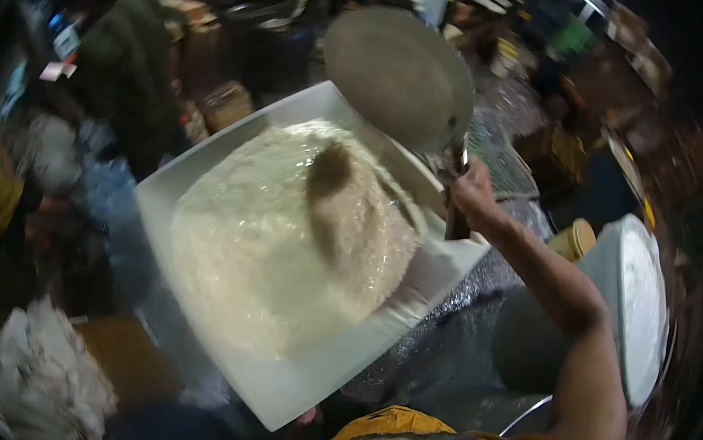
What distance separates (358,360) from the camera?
0.399m

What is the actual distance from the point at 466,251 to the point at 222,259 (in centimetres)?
48.6

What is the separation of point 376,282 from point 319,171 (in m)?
0.257

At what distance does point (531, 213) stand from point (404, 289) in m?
2.142

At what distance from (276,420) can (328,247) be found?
334 mm

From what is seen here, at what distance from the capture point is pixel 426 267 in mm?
513

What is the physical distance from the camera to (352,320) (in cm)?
46.8

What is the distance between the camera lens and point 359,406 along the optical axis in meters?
1.131

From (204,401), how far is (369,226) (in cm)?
136.1

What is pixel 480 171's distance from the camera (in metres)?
0.362

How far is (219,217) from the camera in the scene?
498mm

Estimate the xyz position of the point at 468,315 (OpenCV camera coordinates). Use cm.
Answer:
(75.3, 60.6, 151.3)

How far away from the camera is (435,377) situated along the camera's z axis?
51.24 inches

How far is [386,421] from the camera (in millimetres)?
382

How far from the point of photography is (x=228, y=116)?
1486 mm

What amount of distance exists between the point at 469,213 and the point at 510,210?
2.030 meters

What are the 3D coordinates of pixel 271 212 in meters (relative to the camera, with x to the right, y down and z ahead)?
(-0.159, -0.016, 0.516)

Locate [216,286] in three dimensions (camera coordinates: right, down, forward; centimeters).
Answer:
(-25.2, 12.4, 44.6)
